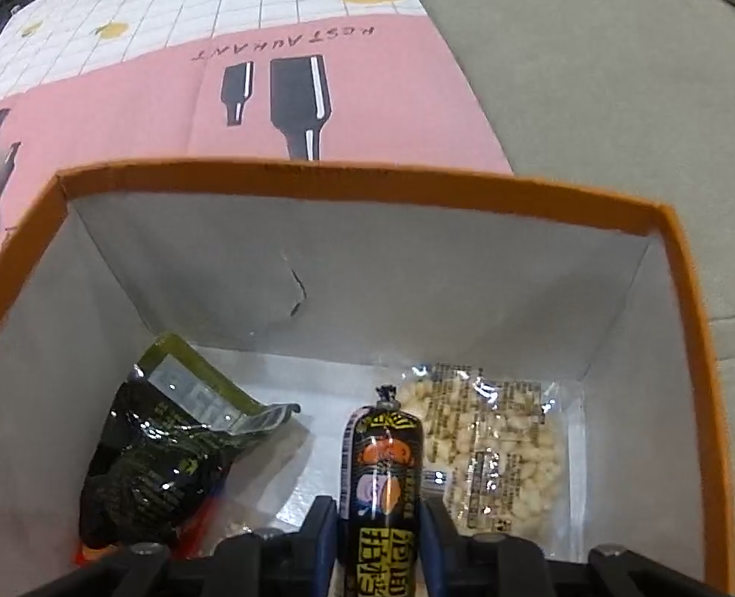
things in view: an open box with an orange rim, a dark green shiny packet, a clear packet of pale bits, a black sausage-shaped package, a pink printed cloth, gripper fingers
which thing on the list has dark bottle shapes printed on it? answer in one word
cloth

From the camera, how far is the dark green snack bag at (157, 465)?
19 cm

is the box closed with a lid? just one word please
no

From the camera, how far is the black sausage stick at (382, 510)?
12 cm

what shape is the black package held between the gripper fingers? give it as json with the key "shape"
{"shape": "cylinder"}

